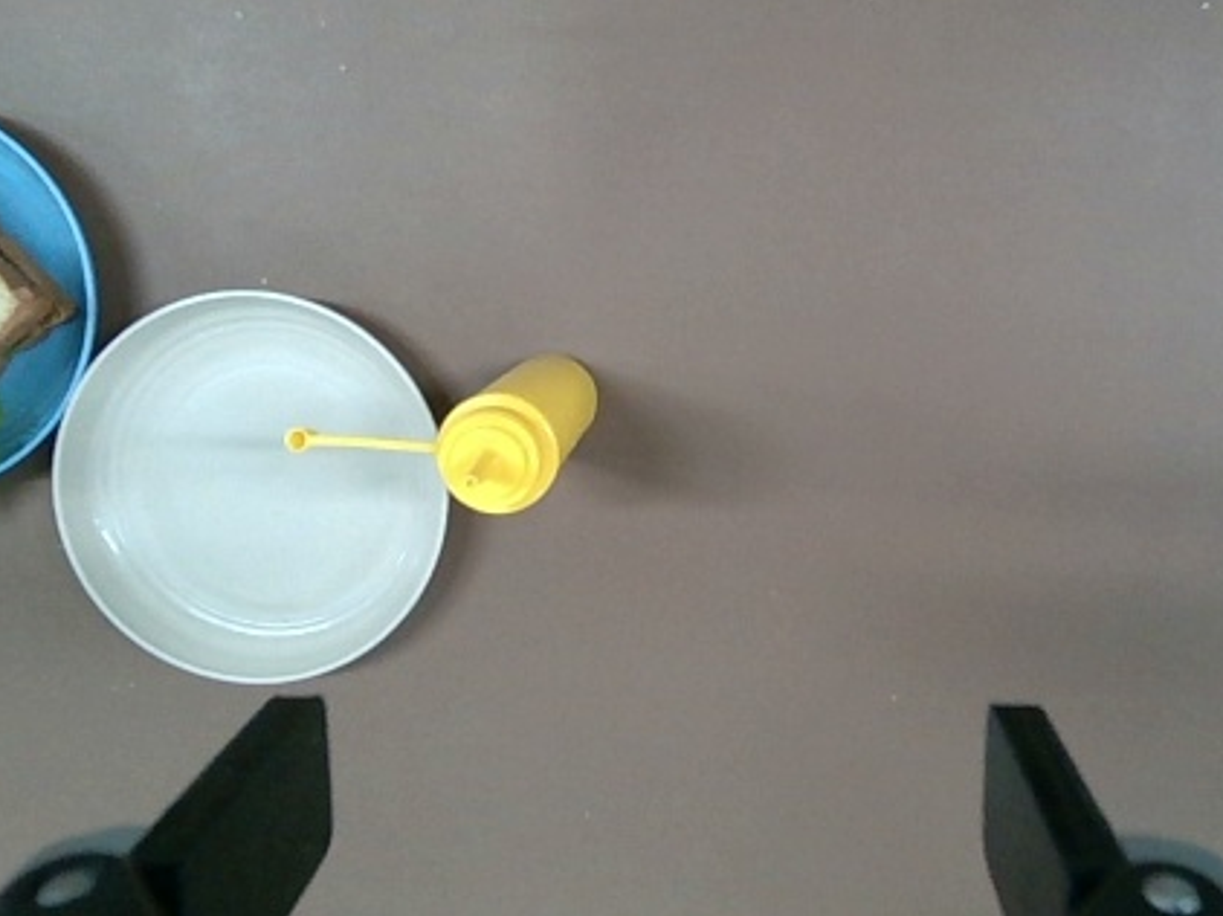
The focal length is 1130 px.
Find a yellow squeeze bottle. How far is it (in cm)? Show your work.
Position in the image: (505, 444)
Edges: (479, 392), (559, 472)
Apparent span = √((559 − 479)² + (472 − 392)²) = 113 px
True span ≈ 4.4 cm
Depth = focal length × true span ÷ apparent span = 1130 × 4.4 ÷ 113 = 44.0 cm
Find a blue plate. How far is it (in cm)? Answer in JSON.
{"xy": [10, 178], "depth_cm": 55.7}
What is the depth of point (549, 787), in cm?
59.1
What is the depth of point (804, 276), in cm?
56.6
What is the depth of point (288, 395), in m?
0.568
